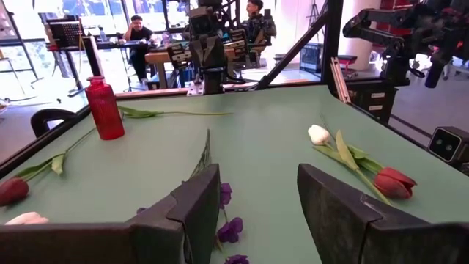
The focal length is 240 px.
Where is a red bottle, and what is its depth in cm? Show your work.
Location: (100, 94)
Opposite edges: (94, 76), (113, 138)
Size in the image = √((113 - 94)² + (138 - 76)²) = 65 px
Real size ≈ 13.6 cm
Depth = focal length × real size / size in the image = 240 × 13.6 / 65 = 50.2 cm
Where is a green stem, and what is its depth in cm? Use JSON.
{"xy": [363, 178], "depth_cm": 34.9}
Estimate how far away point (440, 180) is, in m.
0.339
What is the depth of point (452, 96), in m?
2.965
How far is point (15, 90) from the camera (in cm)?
365.4
